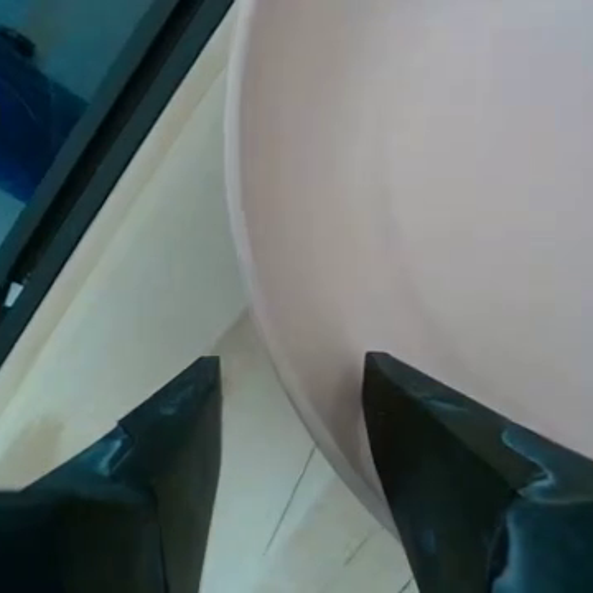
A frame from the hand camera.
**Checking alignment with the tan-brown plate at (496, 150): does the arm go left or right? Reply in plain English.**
I'm going with right.

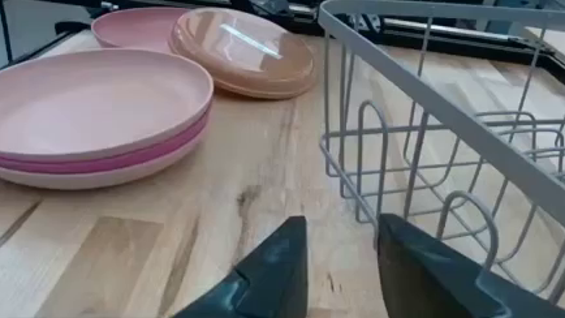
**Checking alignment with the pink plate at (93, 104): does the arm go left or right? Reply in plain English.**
I'm going with left.

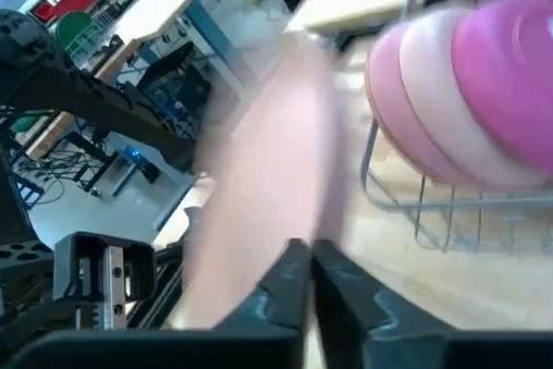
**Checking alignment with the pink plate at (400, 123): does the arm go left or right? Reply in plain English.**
I'm going with right.

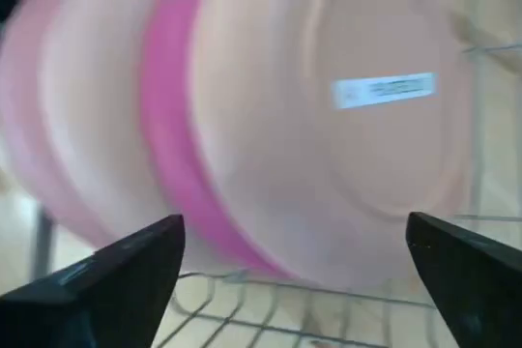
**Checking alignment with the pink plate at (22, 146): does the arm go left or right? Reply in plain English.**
I'm going with left.

